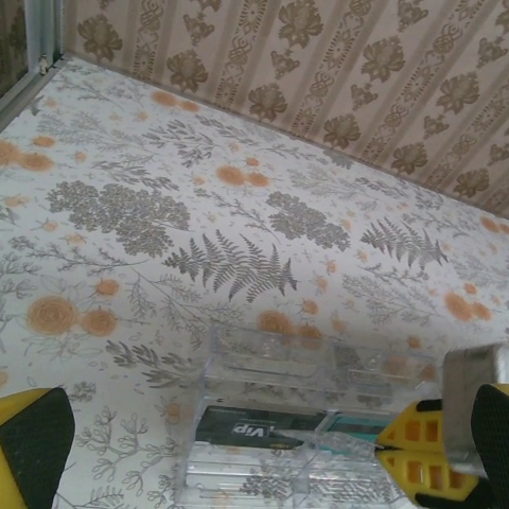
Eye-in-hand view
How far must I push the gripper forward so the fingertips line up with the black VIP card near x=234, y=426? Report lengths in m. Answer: 0.152 m
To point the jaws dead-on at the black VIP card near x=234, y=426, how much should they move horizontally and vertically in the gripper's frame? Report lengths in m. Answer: left: 0.024 m, then down: 0.178 m
